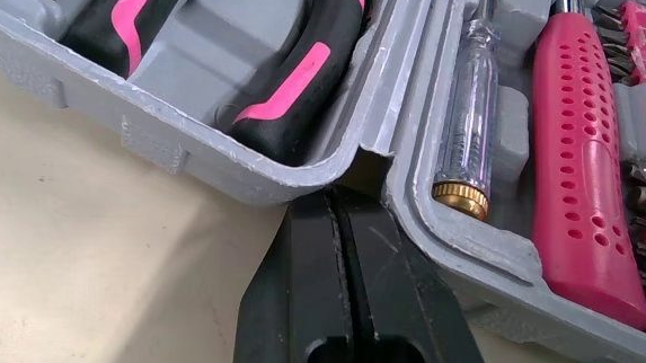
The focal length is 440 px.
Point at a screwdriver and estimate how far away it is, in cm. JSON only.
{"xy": [582, 242], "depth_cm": 8.6}
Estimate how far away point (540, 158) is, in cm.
10.5
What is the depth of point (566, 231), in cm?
9.0
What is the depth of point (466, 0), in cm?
11.9
